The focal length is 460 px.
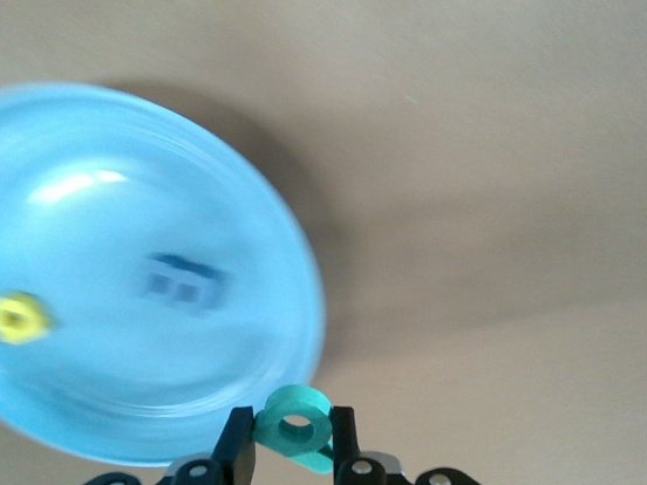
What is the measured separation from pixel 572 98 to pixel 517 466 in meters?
0.211

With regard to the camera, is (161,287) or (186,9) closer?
(186,9)

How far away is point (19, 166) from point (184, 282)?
89 mm

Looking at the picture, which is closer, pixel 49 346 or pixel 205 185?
pixel 205 185

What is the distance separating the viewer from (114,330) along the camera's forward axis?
0.781 feet

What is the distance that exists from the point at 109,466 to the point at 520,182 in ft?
0.962

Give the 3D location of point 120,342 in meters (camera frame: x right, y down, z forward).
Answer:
(-0.109, 0.054, 0.241)

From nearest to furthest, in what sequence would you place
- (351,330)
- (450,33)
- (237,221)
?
(450,33) < (237,221) < (351,330)

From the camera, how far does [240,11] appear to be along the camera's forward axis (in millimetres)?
184

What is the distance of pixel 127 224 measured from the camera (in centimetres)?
21.5

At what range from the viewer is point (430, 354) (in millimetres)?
241

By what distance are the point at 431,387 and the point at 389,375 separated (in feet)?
0.082

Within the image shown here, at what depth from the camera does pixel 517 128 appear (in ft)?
0.647

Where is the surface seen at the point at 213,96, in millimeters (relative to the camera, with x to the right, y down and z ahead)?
(-47, -63, 197)

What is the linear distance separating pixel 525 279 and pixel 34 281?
24.7 cm

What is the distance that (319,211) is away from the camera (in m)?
0.214

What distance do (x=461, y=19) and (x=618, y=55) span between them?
6.6cm

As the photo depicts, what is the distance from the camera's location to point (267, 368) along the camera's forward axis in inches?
9.31

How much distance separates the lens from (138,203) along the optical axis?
21.1 cm

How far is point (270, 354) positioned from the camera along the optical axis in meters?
0.235

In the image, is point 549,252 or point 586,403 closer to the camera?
point 549,252

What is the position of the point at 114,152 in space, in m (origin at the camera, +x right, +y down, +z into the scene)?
(-0.092, -0.039, 0.201)

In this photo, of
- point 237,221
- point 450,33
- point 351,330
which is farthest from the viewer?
point 351,330
